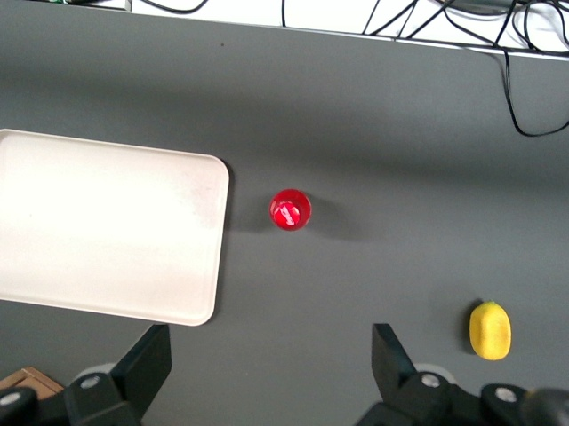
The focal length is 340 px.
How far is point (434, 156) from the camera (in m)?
0.521
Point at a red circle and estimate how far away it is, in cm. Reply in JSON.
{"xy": [291, 210], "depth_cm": 34.6}
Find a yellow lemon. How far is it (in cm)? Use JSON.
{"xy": [489, 331], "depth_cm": 48.9}
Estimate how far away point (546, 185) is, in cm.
52.2
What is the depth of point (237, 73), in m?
0.517
